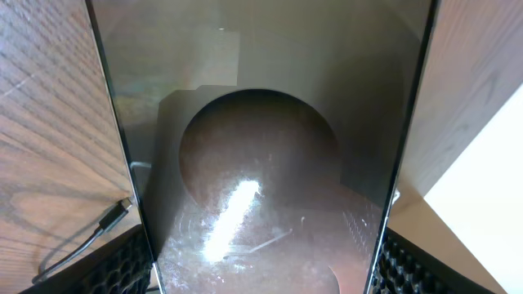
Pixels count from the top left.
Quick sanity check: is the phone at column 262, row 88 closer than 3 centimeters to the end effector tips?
No

